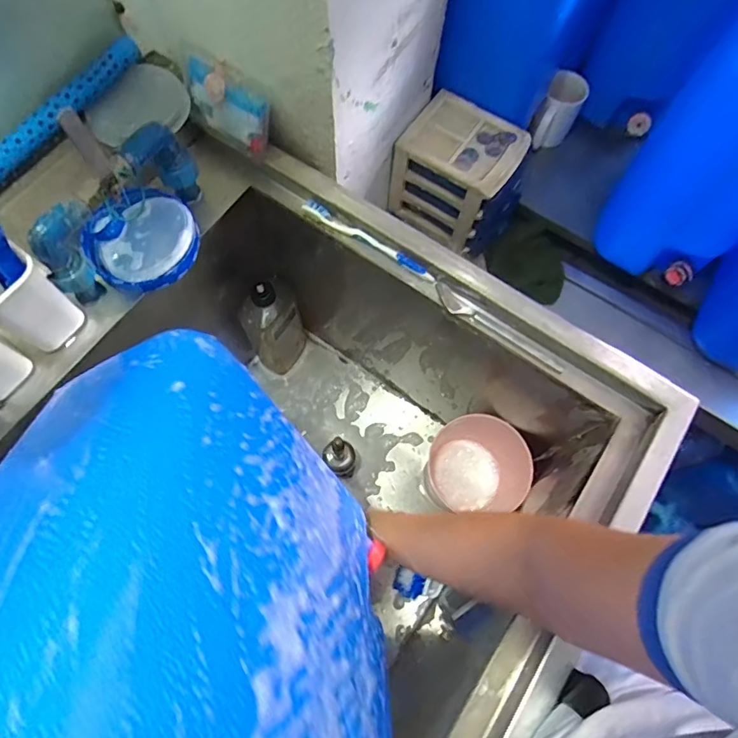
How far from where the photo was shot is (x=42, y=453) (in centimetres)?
29.1

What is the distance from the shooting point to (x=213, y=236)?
66.8cm

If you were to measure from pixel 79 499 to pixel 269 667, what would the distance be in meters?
0.13

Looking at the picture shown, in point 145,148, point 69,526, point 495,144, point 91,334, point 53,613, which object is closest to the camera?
point 53,613

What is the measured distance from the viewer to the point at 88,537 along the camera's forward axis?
22.1cm

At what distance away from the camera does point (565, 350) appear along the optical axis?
52.7cm

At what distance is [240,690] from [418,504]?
0.68 m

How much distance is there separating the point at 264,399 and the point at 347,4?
0.36 metres

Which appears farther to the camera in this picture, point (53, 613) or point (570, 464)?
point (570, 464)

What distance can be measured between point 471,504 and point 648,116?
2.499 ft

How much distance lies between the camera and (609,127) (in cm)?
94.1

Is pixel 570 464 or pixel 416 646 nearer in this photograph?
pixel 570 464

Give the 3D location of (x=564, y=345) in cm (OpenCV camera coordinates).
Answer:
(21.0, -2.6, 52.4)

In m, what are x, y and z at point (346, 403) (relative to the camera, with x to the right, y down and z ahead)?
(-0.043, 0.065, 0.932)

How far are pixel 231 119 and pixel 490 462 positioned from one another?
0.63 m

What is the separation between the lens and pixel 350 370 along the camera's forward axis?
95.7 cm

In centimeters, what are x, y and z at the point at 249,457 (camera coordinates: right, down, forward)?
(-8.2, 6.1, 33.4)

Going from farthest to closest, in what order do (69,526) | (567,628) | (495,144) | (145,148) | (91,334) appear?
(495,144) > (91,334) > (145,148) > (567,628) > (69,526)

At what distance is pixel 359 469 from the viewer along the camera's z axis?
890 mm

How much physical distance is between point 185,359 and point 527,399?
1.495 feet

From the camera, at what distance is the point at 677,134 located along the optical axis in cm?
82.5

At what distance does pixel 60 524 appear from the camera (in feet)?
0.74
